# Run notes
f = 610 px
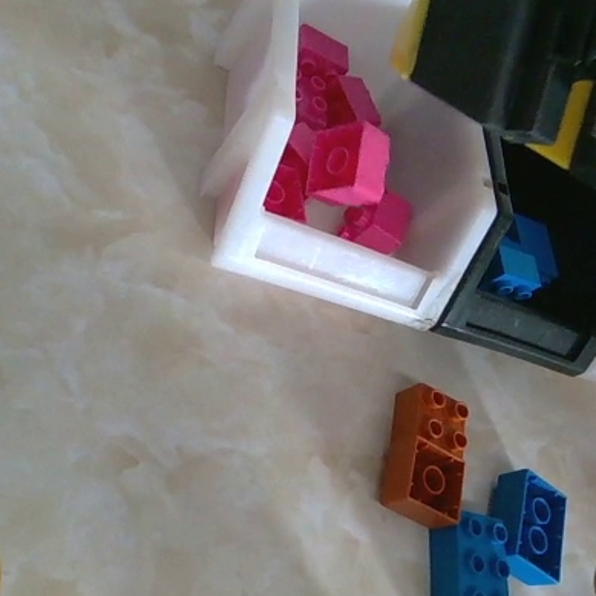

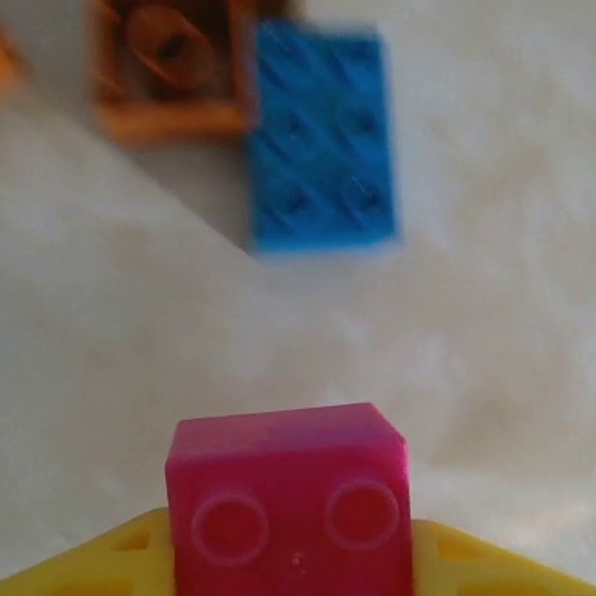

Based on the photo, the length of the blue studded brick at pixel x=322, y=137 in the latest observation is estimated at 4.9 cm.
